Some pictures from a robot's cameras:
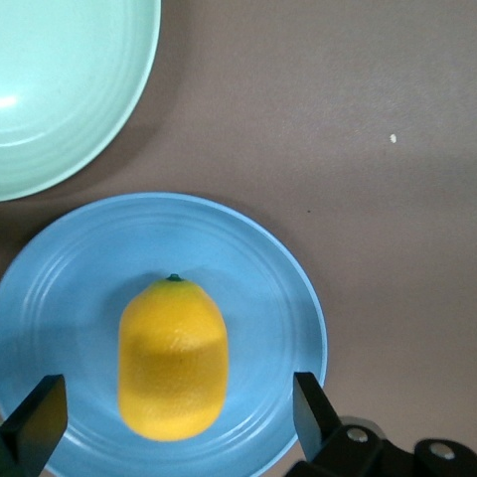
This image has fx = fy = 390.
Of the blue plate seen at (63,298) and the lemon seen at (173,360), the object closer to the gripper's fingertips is the lemon.
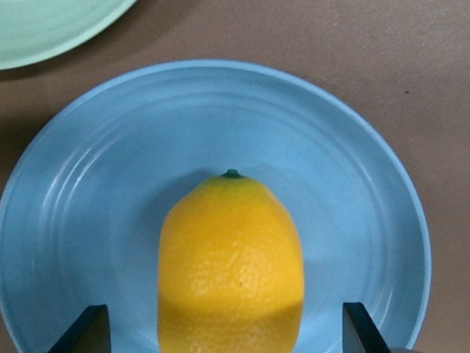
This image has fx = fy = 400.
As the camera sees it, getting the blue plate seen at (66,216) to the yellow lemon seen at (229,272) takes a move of 8 centimeters to the right, 1 centimeter down and 5 centimeters back.
